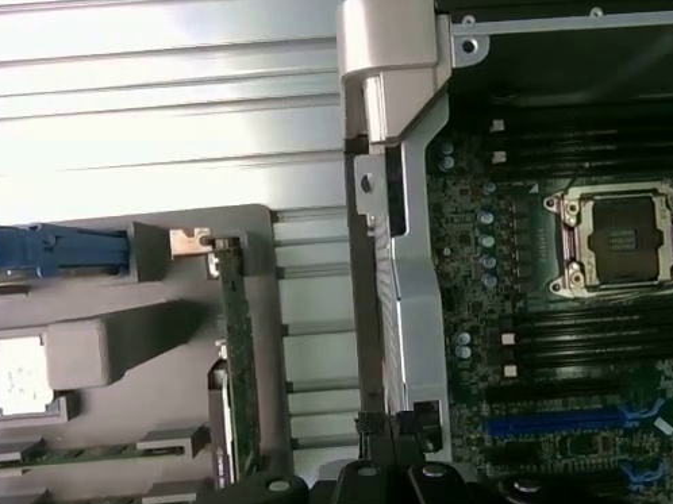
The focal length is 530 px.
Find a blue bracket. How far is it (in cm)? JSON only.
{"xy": [43, 249], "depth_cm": 23.4}
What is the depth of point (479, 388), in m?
0.352
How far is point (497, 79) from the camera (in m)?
0.295
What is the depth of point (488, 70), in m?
0.280
